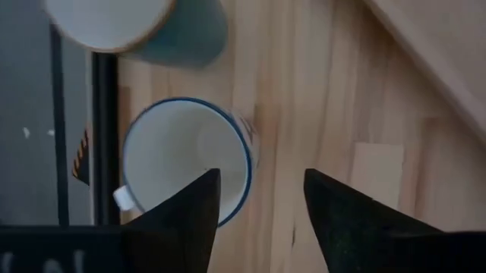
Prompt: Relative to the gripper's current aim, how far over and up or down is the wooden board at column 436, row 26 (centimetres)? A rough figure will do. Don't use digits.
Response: right: eleven centimetres and up: seven centimetres

